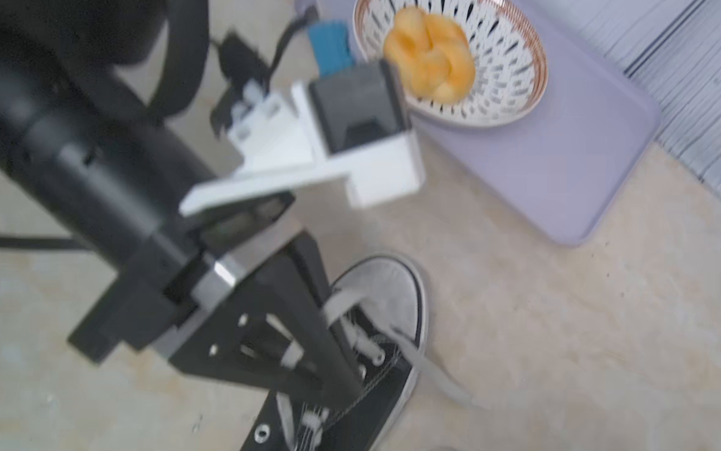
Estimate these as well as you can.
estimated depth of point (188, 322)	6.8 in
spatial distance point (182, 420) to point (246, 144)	7.6 in
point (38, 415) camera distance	11.0 in
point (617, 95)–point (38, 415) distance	23.5 in
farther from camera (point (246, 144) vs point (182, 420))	Point (182, 420)
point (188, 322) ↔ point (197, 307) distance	0.3 in
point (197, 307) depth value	6.8 in
